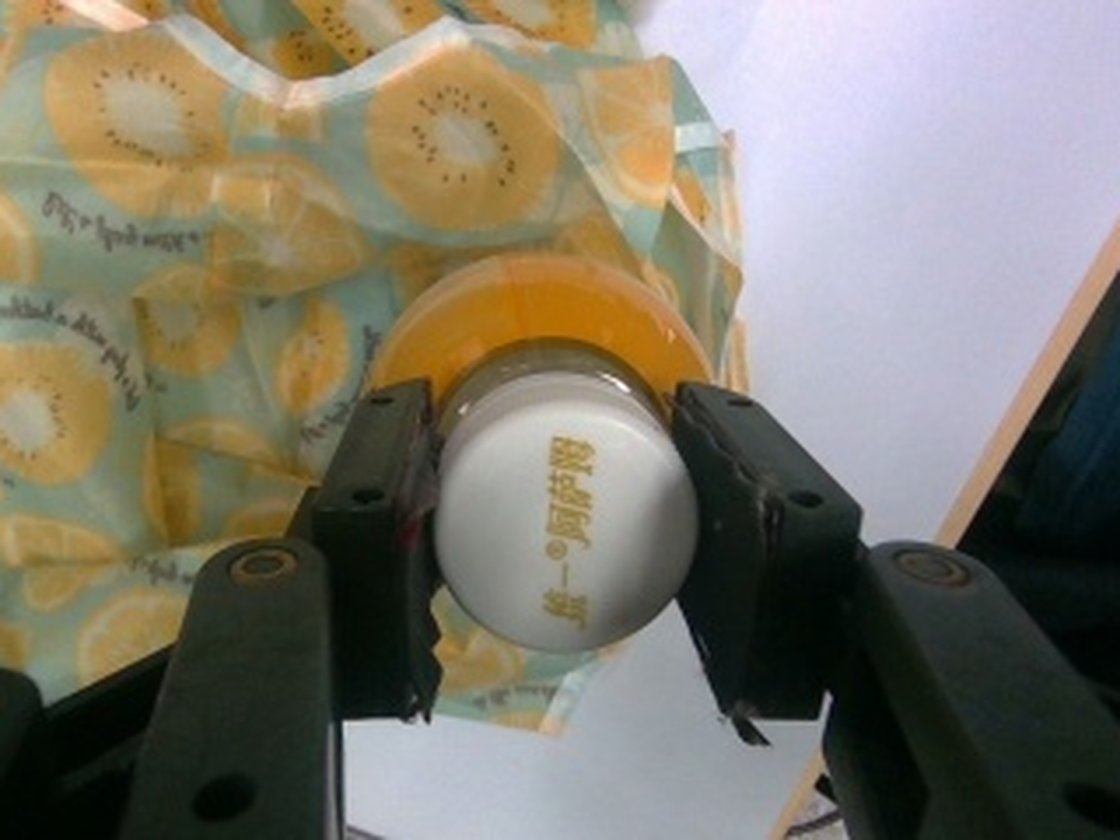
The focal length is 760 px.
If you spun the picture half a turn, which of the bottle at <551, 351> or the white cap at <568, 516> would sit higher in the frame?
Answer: the white cap
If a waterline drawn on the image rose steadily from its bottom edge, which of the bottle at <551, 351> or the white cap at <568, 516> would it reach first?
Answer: the white cap
